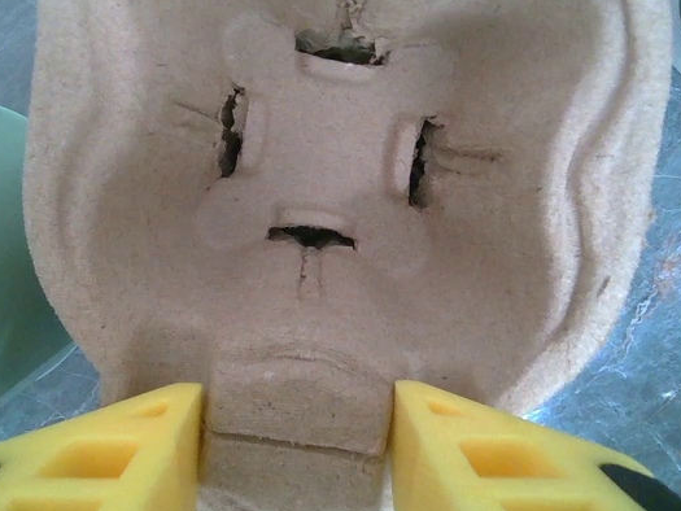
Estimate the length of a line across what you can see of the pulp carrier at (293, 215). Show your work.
True size: about 10.4 cm
Endpoints: (25, 215), (646, 215)
Size in the image = 646 - 25 = 621 px
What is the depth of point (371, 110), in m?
0.12
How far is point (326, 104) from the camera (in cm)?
12.4
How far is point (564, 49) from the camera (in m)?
0.09
